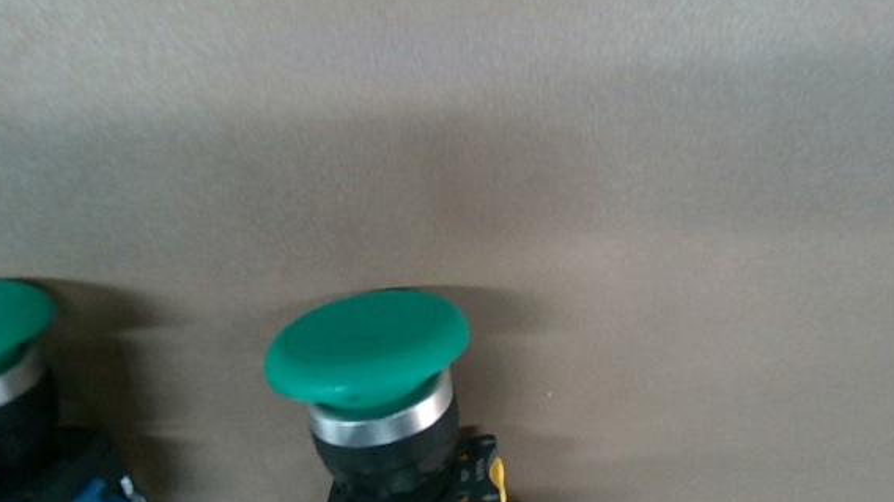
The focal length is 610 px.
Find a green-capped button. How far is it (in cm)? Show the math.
Location: (361, 353)
Endpoints: (265, 362), (467, 339)
Span in pixels = √((467 − 265)² + (362 − 339)²) = 203 px
Actual span ≈ 3.8 cm
Depth = focal length × actual span / span in pixels = 610 × 3.8 / 203 = 11.4 cm
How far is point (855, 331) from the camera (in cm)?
13.5
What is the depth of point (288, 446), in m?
0.149
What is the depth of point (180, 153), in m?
0.123
